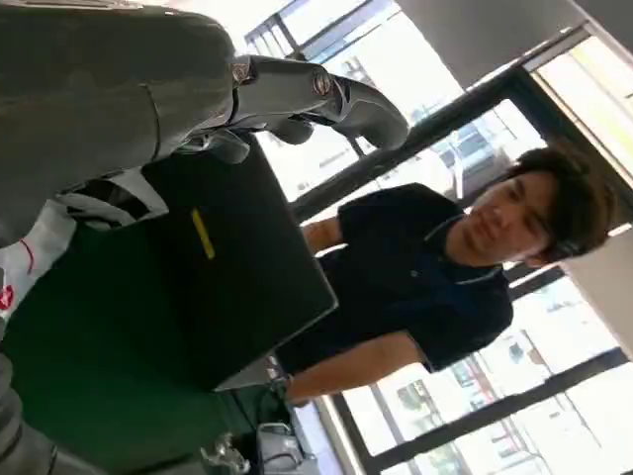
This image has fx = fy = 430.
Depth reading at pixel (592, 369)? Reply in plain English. Maybe 2.33 metres.
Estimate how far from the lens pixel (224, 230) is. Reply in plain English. Depth: 0.52 metres.
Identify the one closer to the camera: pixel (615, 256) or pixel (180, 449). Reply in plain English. Pixel (180, 449) sits closer.
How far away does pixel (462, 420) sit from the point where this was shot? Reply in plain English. About 2.54 metres from the camera.
